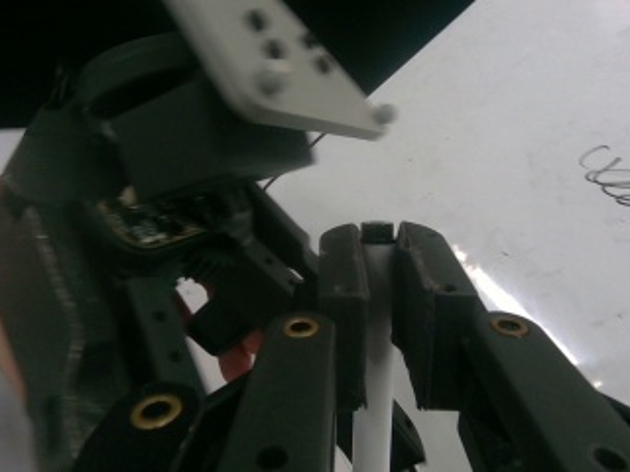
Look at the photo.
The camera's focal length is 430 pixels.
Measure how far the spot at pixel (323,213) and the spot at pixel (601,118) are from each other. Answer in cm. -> Best guess: 17.3cm.
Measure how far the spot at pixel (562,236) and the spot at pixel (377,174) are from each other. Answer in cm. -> Best guess: 12.1cm.
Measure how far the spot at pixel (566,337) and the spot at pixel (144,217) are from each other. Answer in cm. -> Best guess: 18.6cm.
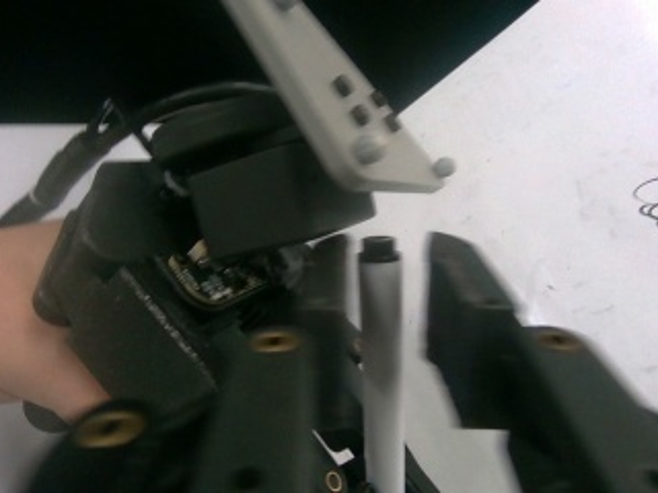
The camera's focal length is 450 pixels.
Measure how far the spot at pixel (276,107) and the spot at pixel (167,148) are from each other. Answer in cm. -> Best guess: 2.7cm.
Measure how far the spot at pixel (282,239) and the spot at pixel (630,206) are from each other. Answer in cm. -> Best guess: 20.1cm.
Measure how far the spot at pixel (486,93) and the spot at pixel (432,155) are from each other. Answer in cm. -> Best guess: 5.6cm.
